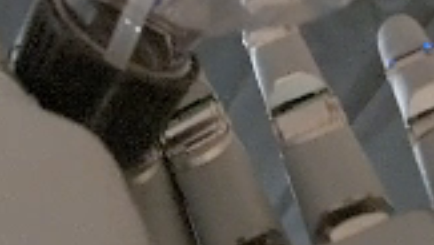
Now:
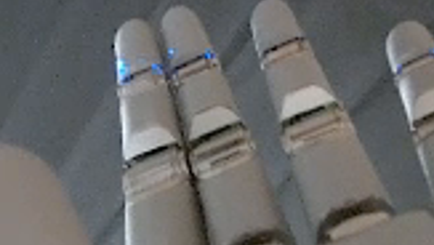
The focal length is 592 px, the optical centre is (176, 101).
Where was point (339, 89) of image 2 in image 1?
hidden
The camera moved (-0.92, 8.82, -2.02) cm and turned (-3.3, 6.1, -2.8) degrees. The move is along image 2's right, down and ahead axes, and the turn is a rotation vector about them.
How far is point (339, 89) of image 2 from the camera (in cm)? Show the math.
Match in image 1: hidden, so can't triangulate
Estimated depth ~ 51.3 cm
